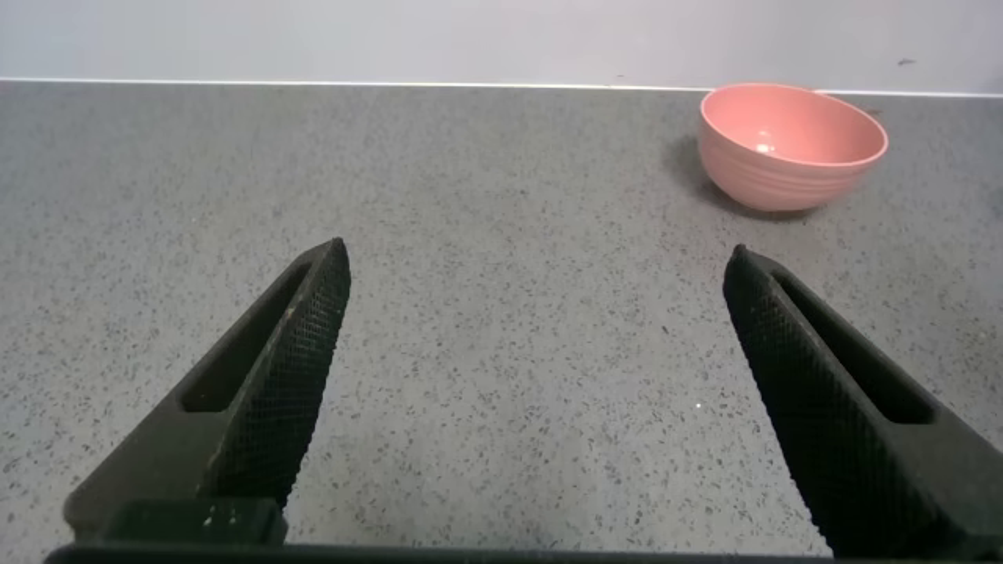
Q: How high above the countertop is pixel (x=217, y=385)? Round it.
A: 8in
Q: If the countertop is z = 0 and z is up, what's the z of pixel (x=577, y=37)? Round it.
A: 2in
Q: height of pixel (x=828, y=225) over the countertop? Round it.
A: 0in
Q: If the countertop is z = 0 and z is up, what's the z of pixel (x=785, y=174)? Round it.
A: 2in
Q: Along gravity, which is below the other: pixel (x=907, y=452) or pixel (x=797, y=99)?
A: Pixel (x=797, y=99)
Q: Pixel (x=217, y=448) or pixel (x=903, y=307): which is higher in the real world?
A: Pixel (x=217, y=448)
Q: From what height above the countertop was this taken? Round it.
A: 10in
